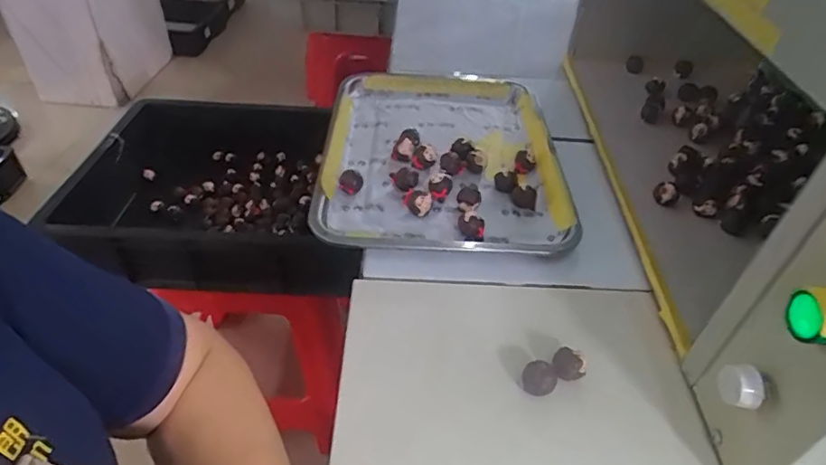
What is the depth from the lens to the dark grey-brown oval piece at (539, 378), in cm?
39.4
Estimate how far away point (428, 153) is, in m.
0.612
